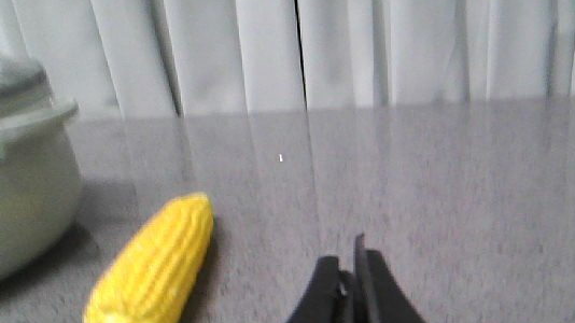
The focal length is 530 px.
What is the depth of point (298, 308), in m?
0.089
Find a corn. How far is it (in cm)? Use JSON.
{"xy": [132, 312], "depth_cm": 29.6}
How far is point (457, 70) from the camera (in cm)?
76.7
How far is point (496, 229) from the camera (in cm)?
42.3
